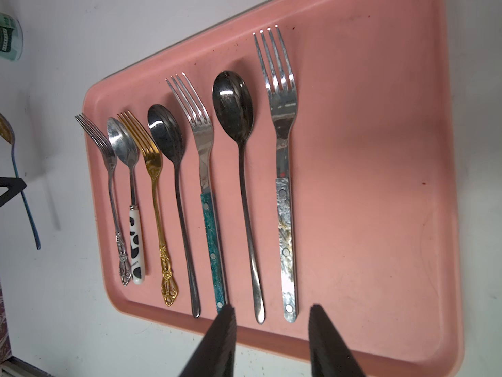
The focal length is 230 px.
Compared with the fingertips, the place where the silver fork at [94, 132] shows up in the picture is higher.
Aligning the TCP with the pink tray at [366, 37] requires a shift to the right.
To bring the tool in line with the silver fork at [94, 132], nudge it left.
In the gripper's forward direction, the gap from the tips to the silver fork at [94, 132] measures 21.6 cm.
